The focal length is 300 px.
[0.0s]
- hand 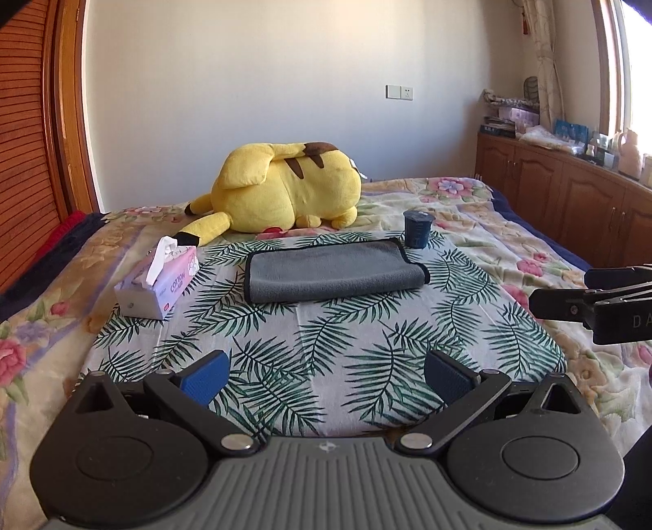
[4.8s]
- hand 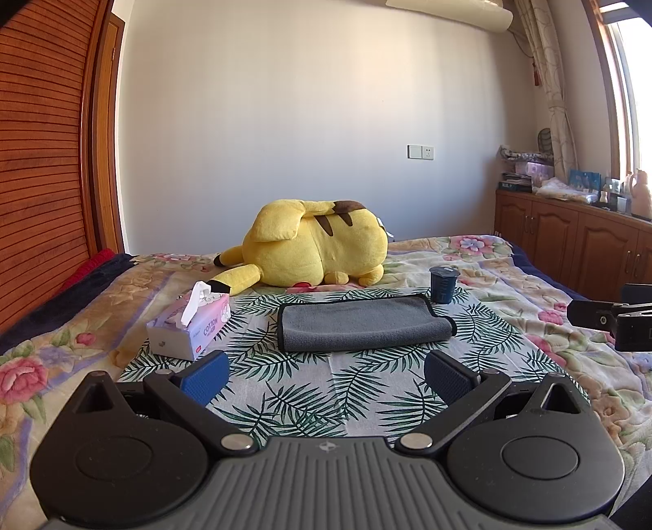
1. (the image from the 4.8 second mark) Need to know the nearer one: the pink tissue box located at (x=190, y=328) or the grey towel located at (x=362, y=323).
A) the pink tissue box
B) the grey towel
A) the pink tissue box
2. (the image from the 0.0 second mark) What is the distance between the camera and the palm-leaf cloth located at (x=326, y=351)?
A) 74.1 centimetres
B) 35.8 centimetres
B) 35.8 centimetres
